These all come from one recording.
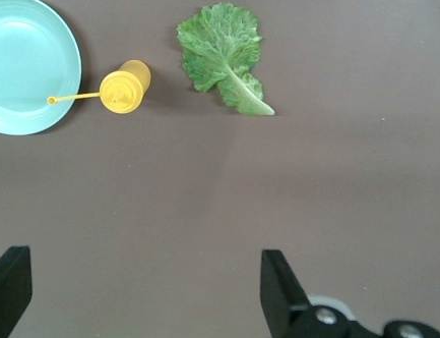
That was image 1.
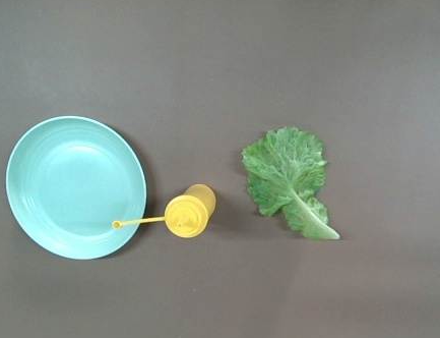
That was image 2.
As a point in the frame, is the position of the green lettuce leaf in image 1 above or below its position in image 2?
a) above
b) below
a
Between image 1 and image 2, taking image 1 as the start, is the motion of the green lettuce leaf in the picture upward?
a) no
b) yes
a
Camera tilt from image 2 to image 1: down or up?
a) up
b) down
b
